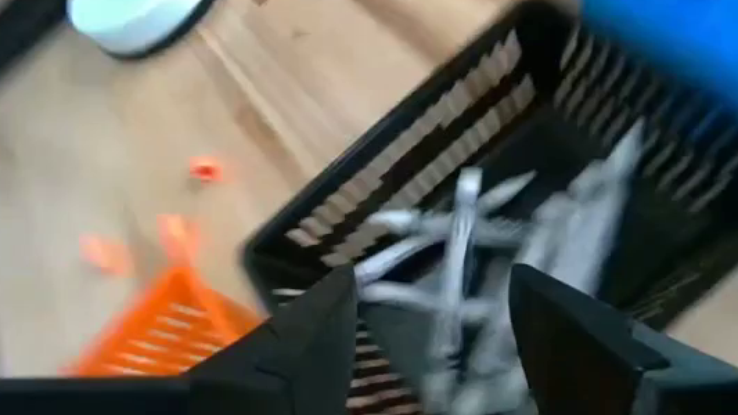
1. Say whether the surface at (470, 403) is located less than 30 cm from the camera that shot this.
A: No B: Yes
B
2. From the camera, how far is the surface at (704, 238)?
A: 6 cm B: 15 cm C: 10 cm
B
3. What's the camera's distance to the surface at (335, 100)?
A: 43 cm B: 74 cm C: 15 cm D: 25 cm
D
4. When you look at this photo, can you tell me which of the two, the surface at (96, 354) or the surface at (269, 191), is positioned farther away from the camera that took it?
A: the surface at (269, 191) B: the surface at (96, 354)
A
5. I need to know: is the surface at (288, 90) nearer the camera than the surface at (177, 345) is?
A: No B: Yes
A
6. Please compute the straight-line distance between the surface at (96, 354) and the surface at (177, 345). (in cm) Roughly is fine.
3 cm
